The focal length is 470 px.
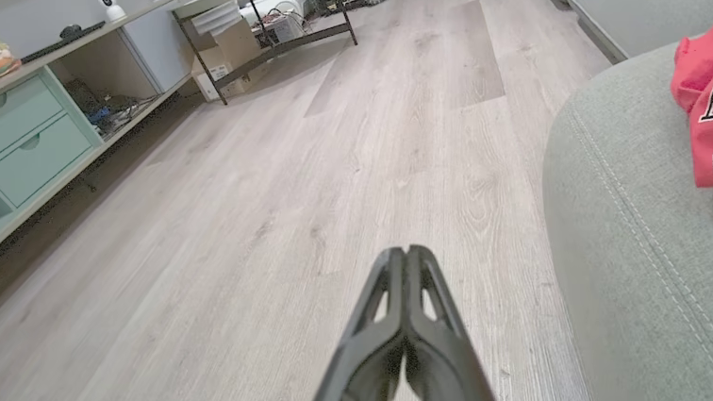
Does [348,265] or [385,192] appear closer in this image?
[348,265]

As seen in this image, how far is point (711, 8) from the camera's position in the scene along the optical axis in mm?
590

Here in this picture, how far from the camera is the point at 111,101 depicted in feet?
7.369

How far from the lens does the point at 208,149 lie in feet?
6.301

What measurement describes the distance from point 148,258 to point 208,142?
0.762m

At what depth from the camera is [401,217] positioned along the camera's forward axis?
1.023 metres

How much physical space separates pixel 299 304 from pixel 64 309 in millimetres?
761

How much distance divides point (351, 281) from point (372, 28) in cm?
200.3

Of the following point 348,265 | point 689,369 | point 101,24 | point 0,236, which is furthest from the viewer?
point 101,24

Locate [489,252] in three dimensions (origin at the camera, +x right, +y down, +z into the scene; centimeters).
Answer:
(23.9, 9.4, 82.7)

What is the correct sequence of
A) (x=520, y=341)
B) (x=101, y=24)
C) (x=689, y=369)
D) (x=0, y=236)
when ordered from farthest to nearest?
(x=101, y=24) → (x=0, y=236) → (x=520, y=341) → (x=689, y=369)

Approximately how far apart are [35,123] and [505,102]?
1.558 meters

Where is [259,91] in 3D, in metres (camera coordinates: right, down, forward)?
(-0.479, -0.547, 2.394)

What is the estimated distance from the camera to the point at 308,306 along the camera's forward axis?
0.913 metres

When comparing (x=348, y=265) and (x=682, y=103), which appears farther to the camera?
(x=348, y=265)

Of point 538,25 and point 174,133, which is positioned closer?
point 538,25

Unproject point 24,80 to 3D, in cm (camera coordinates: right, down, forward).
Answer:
(-111.2, -40.3, 165.6)

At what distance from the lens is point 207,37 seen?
230.8 centimetres

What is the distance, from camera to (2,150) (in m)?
1.571

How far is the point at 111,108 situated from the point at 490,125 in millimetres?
1765

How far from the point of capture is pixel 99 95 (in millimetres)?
2317

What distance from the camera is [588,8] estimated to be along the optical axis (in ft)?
3.903

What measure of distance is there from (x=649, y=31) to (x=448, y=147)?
52.2cm
